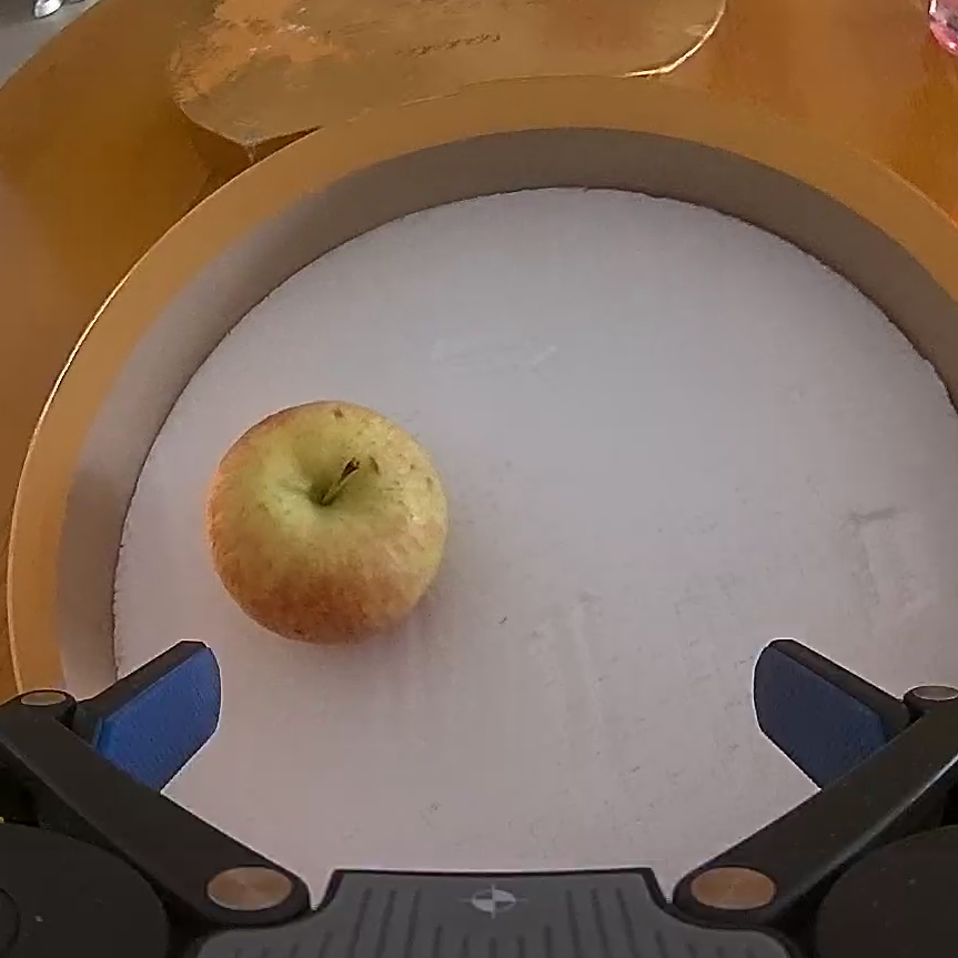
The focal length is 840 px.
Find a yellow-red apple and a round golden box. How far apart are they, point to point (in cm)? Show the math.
Yellow-red apple: pixel (326, 522), depth ≈ 23.7 cm
Round golden box: pixel (709, 137), depth ≈ 32.6 cm
Offset across the image ≈ 20.6 cm
Depth offset = 32.6 − 23.7 = 8.9 cm
Total distance = √(offset across the image² + depth offset²) = √(20.6² + 8.9²) = 22.4 cm
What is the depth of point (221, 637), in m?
0.289
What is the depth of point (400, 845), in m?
0.247
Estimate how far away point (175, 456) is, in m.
0.329
